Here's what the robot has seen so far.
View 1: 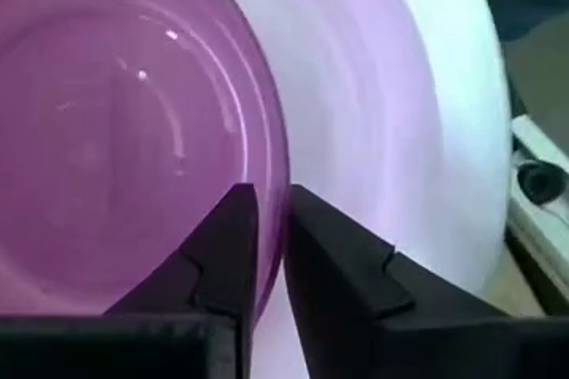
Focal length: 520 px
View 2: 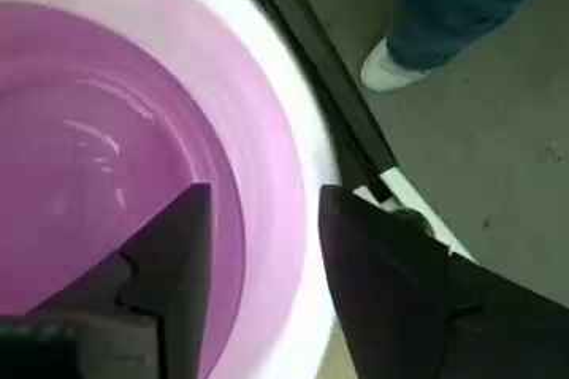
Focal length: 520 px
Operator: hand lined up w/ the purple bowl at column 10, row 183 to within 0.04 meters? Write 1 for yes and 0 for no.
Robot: 0
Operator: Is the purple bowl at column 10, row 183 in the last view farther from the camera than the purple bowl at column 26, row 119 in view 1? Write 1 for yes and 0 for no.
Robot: 1
